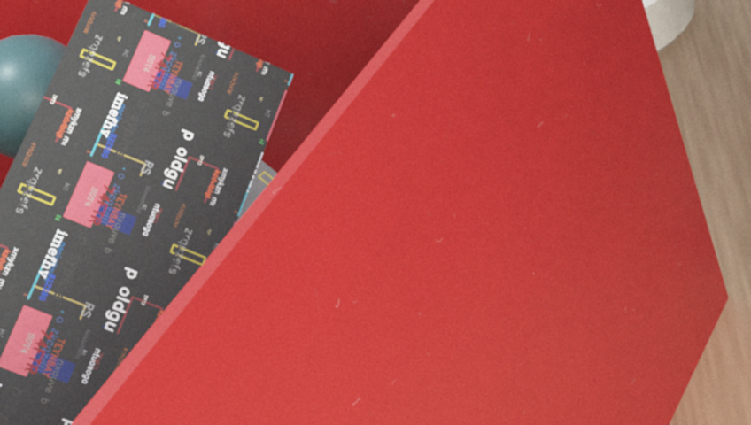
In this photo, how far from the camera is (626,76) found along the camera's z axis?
1.517ft

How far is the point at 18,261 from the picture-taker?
0.404m

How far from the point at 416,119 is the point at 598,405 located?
150 millimetres

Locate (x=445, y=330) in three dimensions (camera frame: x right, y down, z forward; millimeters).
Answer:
(20, 34, 378)

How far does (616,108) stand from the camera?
458mm

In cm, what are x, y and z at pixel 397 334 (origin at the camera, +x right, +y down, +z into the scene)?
(0.6, 3.3, 36.0)

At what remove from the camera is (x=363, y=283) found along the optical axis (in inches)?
13.62

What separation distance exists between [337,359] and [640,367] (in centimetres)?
18.2

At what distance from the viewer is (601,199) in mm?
452

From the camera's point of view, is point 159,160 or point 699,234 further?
point 699,234

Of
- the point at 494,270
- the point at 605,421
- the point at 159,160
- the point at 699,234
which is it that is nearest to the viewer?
the point at 494,270

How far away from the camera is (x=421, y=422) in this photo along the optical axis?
0.371 m

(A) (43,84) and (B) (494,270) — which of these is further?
(A) (43,84)

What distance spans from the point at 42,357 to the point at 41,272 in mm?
26

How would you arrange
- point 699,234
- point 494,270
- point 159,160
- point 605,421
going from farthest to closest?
point 699,234
point 605,421
point 159,160
point 494,270

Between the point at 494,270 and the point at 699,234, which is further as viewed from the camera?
the point at 699,234

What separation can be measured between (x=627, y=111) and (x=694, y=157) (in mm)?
179

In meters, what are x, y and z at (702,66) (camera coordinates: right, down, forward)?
(0.171, -0.076, 0.688)

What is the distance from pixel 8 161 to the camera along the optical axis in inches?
28.91

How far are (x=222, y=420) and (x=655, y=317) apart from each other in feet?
0.769

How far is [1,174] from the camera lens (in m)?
0.731

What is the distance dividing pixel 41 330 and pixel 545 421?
0.533 feet

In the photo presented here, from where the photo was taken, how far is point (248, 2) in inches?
22.32
